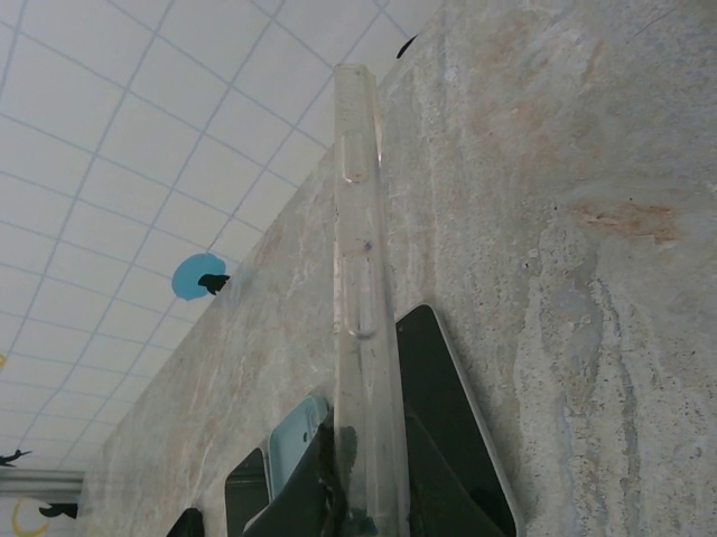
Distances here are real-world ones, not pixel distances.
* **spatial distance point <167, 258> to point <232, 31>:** 11.3 inches
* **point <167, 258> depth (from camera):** 21.9 inches
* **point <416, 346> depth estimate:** 10.9 inches
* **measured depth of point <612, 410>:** 7.6 inches
